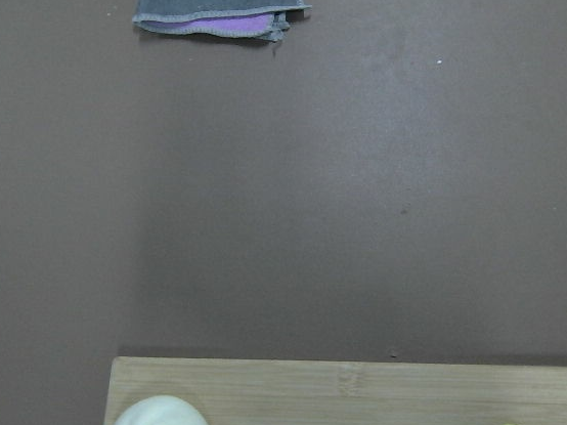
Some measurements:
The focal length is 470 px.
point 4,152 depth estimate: 14.3 in
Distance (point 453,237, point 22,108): 13.3 in
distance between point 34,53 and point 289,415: 13.4 in
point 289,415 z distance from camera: 10.6 in
